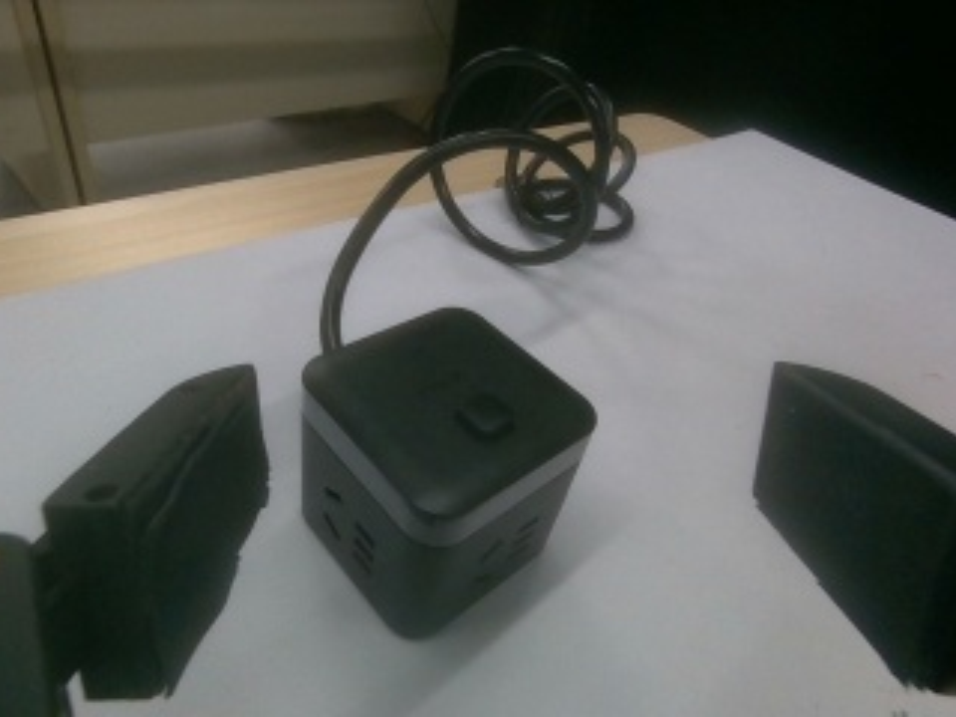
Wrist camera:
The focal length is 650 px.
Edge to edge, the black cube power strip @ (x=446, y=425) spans 7.9 cm.
